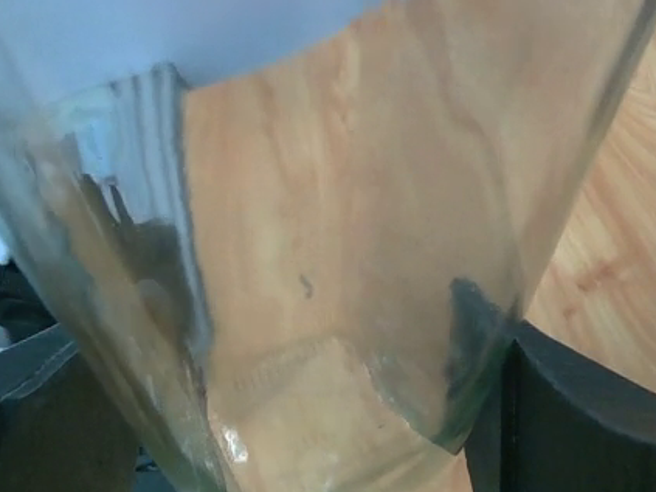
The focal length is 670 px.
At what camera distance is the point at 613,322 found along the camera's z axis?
1.342 ft

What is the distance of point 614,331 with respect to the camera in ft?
1.333

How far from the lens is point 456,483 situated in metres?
0.395

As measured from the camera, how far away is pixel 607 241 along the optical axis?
1.429 ft

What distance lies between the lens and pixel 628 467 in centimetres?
6.0

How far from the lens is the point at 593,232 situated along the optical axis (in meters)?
0.442

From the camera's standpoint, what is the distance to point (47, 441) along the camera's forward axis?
8.9 centimetres

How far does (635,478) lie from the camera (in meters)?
0.059

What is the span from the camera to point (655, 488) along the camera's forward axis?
56 millimetres
